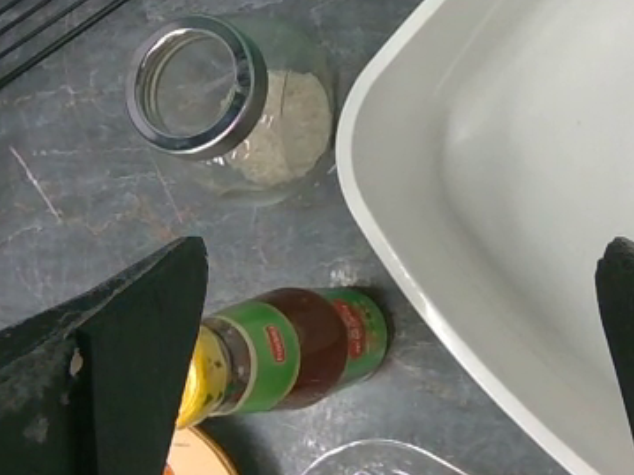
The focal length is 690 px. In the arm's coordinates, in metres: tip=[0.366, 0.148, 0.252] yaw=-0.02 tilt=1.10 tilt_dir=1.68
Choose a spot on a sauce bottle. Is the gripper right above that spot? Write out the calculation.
Sauce bottle: pixel (279, 348)
Spot straight below the gripper: (504, 289)
Offset right in the image: about -0.071 m
Offset up in the image: about -0.024 m
Image right, in the arm's axes = (cos(yaw), sin(yaw)) = (cos(-0.02), sin(-0.02)) = (1.000, -0.020)
Image up, in the arm's axes = (-sin(yaw), cos(yaw)) = (0.020, 1.000)
Move = offset right * image right + offset up * image up = -0.071 * (1.000, -0.020) + (-0.024) * (0.020, 1.000) = (-0.071, -0.023) m
New position = tip + move = (0.366, 0.148) + (-0.071, -0.023) = (0.295, 0.125) m
Distance to move = sqrt((-0.071)^2 + (-0.023)^2) = 0.075 m
Lined up (within 0.02 m)? 0.075 >= 0.02, so no
